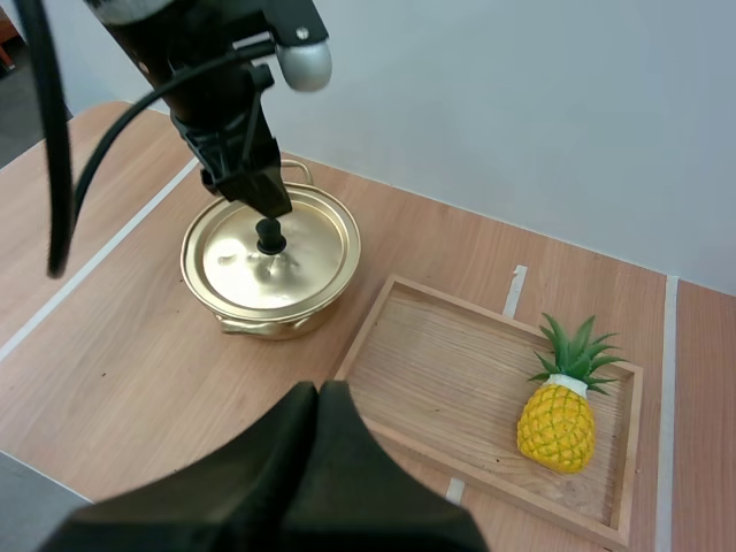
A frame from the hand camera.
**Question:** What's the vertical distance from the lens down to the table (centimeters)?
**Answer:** Approximately 40.6 centimetres

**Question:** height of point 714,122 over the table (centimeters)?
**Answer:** Approximately 18.7 centimetres

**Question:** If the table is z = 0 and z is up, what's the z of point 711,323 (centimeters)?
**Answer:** Approximately 0.0 centimetres

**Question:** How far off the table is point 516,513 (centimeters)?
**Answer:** Approximately 0.0 centimetres

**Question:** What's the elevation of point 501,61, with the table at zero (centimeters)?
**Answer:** Approximately 19.4 centimetres

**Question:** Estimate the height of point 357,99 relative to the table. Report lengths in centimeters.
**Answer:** Approximately 11.4 centimetres

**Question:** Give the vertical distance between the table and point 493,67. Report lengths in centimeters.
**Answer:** Approximately 18.7 centimetres

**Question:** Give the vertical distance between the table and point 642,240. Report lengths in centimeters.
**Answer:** Approximately 3.9 centimetres

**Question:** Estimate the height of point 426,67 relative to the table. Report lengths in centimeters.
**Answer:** Approximately 17.1 centimetres

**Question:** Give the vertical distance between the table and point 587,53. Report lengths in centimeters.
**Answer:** Approximately 21.9 centimetres

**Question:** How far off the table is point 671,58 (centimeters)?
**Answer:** Approximately 22.9 centimetres

